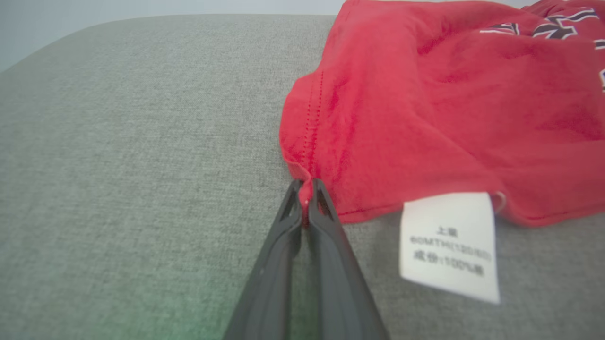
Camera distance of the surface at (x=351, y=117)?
approximately 0.120m
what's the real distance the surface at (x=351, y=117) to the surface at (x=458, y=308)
approximately 0.094m
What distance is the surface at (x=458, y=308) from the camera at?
approximately 0.080m
